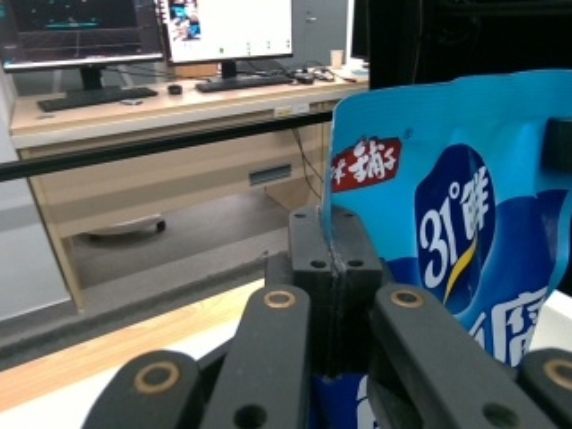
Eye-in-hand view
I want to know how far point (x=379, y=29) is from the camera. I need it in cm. Looks like 140.1cm.
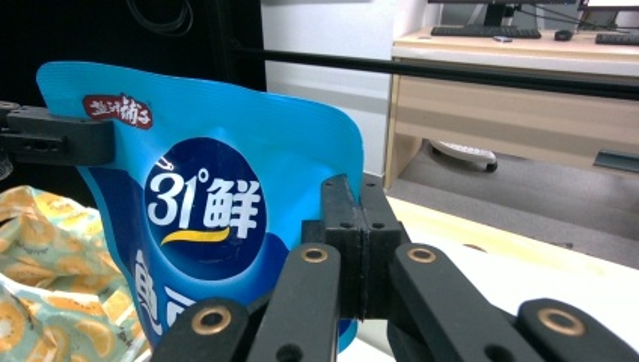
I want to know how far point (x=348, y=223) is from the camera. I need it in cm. Looks like 8.0cm.
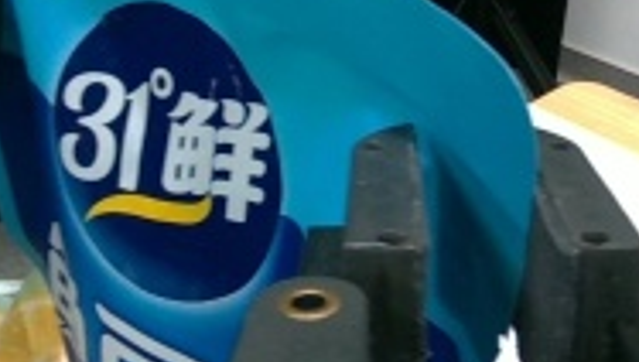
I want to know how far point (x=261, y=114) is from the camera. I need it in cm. Looks like 15.1cm.
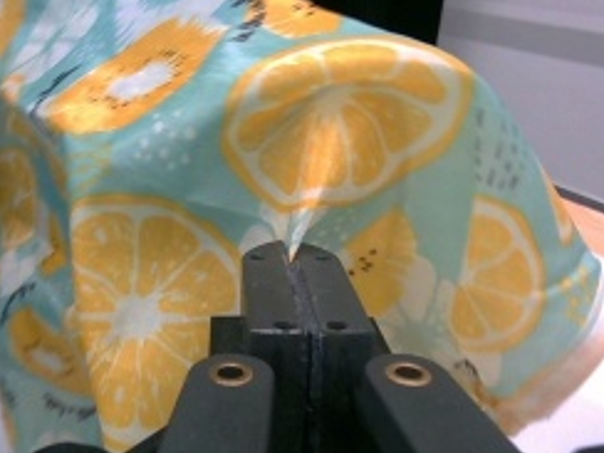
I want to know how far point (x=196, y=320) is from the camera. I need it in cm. Looks like 14.3cm.
